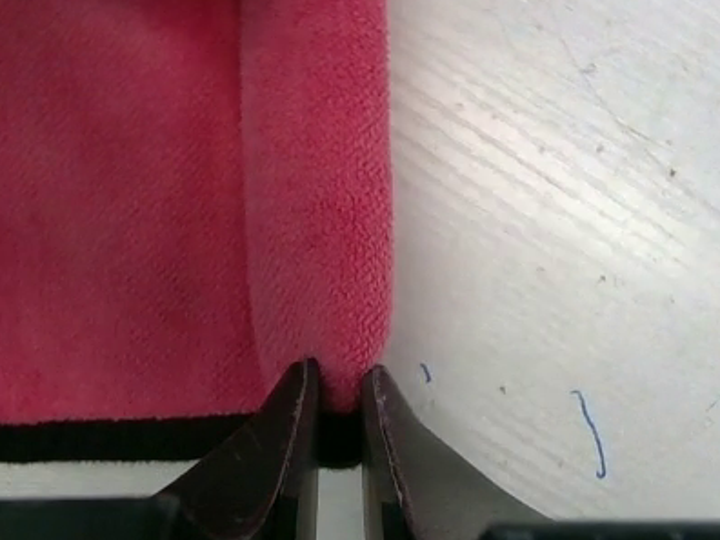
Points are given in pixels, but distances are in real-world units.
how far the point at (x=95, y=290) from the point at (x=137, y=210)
About 2.2 cm.
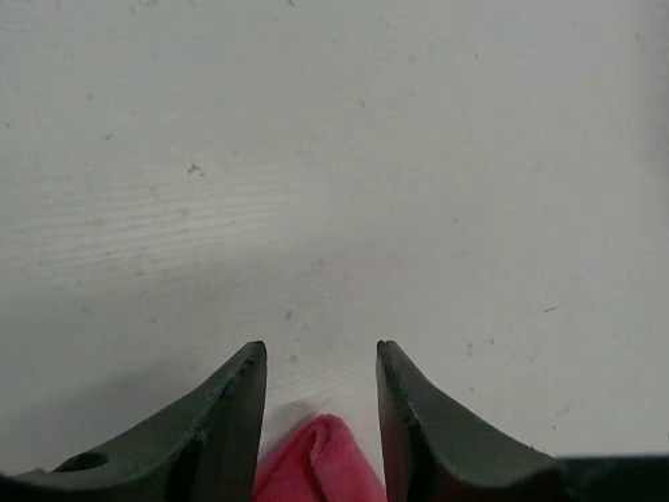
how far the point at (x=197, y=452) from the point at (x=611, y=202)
About 32.2 cm.
